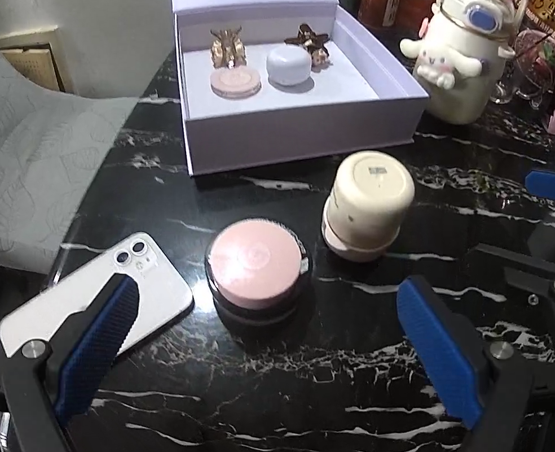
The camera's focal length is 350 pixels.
Operator: How far back from the lens is pixel [441, 345]?
Robot: Somewhere near 8.3 cm.
Operator: quick q: pixel [181, 147] farther from cam than pixel [295, 19]?
Robot: No
Operator: For pixel [278, 216] and pixel [69, 183], whose distance to the camera is larger?
Robot: My answer is pixel [69, 183].
Operator: distance camera pixel [422, 176]
Robot: 30.8 cm or so.
Operator: please estimate depth for pixel [328, 249]
Robot: The depth is 25.9 cm.
